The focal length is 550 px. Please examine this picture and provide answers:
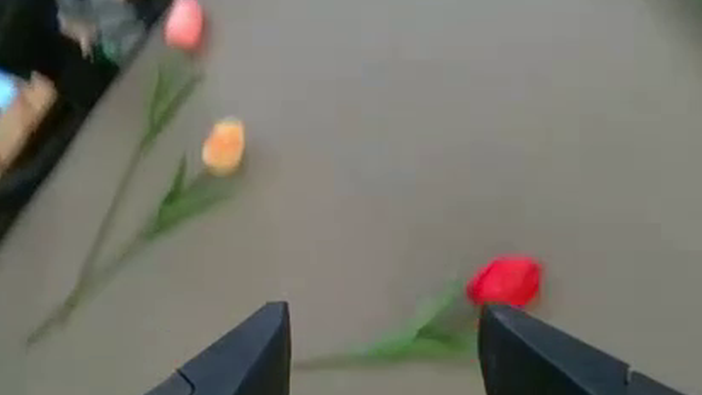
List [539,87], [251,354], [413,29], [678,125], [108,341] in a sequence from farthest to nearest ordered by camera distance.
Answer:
[108,341] > [413,29] > [539,87] > [678,125] > [251,354]

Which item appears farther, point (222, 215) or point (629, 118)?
point (222, 215)

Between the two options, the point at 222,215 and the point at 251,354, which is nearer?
the point at 251,354

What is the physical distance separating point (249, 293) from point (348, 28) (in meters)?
0.234

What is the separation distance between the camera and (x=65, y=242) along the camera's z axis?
555 millimetres

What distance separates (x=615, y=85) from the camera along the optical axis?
0.358 meters

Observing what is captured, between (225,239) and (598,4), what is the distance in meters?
0.330

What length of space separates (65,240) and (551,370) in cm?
57.6

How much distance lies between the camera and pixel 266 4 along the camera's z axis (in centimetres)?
52.1

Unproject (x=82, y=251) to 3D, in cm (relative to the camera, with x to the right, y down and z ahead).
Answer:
(-26.6, 5.3, 54.0)

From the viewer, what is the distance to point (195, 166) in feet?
1.654

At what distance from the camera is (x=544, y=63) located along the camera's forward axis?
1.262 feet

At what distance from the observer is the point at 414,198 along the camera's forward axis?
0.400 meters

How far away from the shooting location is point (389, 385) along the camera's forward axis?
14.48 inches

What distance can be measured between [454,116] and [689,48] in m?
0.149

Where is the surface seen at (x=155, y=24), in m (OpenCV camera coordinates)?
(-0.202, -0.178, 0.578)

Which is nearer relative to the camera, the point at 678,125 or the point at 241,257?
the point at 678,125

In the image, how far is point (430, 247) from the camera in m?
0.383

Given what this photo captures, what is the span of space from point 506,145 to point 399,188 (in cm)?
8.1

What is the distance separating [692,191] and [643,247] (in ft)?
0.138

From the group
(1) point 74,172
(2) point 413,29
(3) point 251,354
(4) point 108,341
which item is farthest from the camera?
(1) point 74,172

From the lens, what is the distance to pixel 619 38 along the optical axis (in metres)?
0.366

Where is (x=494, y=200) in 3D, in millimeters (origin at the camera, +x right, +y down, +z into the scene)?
(96, 2, 373)
